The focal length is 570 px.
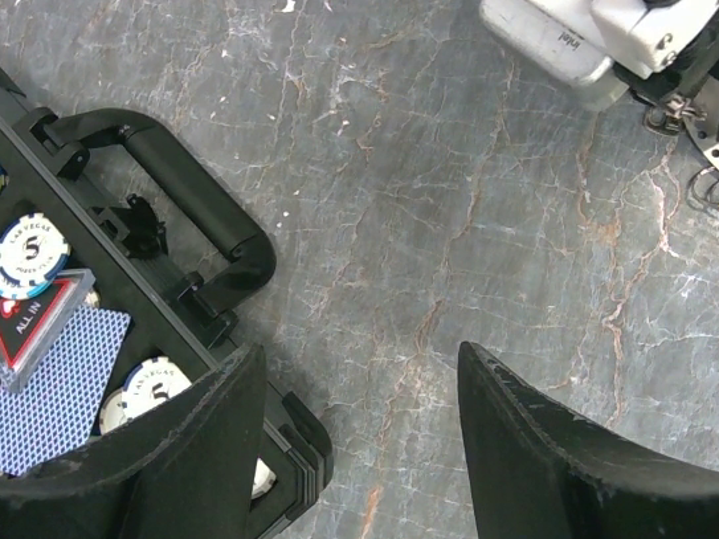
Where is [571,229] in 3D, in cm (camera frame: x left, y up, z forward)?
(-11.0, 2.1, 29.6)

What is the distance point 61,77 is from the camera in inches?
14.01

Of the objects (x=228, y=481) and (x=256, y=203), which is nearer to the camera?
(x=228, y=481)

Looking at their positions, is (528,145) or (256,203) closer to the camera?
(528,145)

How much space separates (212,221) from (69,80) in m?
0.141

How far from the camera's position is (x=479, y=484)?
11.6 centimetres

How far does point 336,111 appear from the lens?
32.1 centimetres

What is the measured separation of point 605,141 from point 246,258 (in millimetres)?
196

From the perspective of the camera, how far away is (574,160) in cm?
29.6

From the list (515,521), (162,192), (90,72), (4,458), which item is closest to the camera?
(515,521)

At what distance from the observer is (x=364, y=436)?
319mm

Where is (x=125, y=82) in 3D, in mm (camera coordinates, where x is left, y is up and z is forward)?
(141, 112, 347)

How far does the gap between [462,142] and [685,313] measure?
0.470 ft

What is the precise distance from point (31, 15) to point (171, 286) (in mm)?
211

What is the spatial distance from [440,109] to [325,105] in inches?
2.53

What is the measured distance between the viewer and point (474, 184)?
0.306 meters

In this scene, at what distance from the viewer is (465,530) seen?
12.13 inches

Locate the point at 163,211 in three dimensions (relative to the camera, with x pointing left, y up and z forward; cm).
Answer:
(11.1, 3.3, 32.7)

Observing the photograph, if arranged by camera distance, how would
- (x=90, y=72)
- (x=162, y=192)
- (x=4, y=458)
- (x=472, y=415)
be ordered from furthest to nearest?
(x=90, y=72) > (x=162, y=192) > (x=4, y=458) > (x=472, y=415)

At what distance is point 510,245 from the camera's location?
30.2 cm

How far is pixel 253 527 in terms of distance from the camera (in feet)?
0.894

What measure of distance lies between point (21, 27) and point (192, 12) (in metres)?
0.116
